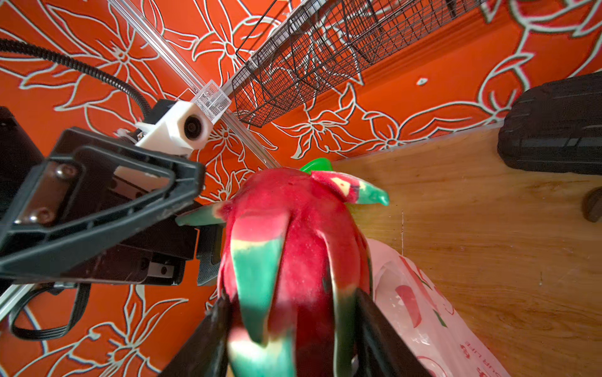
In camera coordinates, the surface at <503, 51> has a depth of 37.3 centimeters.
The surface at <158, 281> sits 16.7 centimeters from the camera.
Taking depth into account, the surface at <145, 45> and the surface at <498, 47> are 90.7 centimeters apart.
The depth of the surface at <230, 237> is 10.0 centimeters.
